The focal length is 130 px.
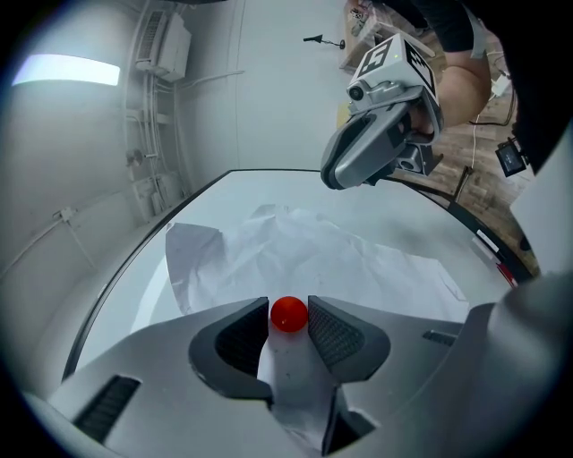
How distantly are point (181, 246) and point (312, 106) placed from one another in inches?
86.99

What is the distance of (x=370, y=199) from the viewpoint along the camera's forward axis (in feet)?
1.086

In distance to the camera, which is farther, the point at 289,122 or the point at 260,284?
the point at 289,122

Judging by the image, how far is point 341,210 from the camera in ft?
0.856

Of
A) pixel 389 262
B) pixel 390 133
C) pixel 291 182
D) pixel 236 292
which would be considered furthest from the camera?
pixel 291 182

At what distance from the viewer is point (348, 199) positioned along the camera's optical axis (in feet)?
1.038

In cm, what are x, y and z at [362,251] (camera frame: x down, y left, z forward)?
(2.9, -9.9, 16.5)

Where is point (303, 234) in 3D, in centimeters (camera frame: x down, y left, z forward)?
(0.7, -2.4, 18.8)

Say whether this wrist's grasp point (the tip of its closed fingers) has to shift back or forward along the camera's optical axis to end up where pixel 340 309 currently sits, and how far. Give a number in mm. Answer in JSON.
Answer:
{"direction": "back", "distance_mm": 32}

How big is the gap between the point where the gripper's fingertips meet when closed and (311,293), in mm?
19

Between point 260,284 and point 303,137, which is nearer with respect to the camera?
point 260,284

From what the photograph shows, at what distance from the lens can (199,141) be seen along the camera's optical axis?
161.8cm

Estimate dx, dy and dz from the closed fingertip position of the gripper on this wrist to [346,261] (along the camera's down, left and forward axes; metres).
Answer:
(-0.015, -0.062, 0.041)

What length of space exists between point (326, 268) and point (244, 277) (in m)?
0.087

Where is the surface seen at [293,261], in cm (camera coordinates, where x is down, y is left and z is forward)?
(3.6, -0.7, 15.0)

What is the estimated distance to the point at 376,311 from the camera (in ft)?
0.214

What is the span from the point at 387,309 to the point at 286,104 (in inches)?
87.66

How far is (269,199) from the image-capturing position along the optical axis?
294 mm

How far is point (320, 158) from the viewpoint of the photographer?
6.027 ft

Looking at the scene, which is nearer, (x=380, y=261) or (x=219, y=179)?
(x=380, y=261)

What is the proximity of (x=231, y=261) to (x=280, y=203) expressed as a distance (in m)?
0.170

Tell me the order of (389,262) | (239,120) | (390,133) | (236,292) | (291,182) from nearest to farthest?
(390,133) < (236,292) < (389,262) < (291,182) < (239,120)

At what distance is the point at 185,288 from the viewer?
10.4 cm

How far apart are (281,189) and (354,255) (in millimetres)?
259

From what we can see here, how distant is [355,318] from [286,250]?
0.110 m

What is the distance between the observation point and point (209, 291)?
0.361ft

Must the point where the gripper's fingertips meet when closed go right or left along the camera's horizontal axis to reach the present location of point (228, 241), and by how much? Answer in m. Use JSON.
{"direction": "left", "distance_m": 0.082}
